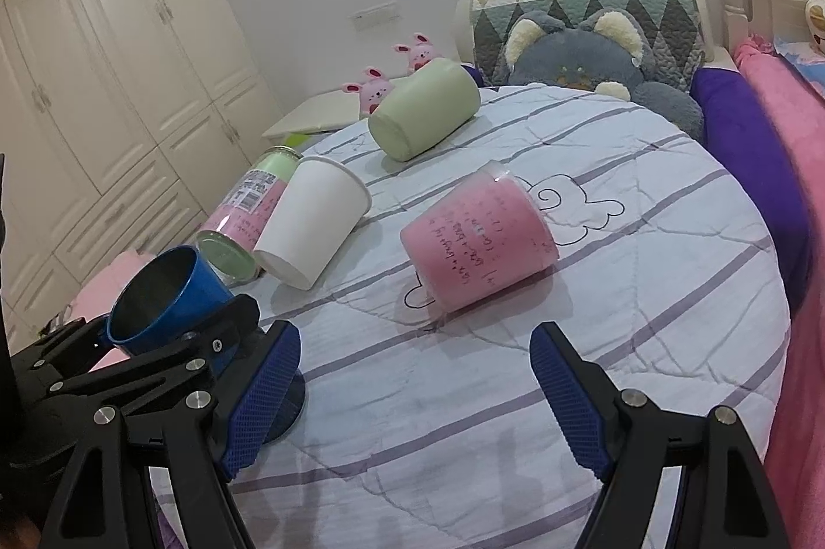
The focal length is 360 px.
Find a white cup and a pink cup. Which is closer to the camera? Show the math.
White cup: pixel (324, 200), depth ≈ 26.0 cm
Pink cup: pixel (486, 235), depth ≈ 17.4 cm
Depths: 17.4 < 26.0
Closer: pink cup
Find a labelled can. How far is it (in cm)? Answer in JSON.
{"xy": [226, 240], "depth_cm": 26.8}
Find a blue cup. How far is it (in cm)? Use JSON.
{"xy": [155, 295], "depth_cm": 15.6}
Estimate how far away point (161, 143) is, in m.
1.47
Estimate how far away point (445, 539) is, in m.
0.11
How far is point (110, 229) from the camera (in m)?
1.30
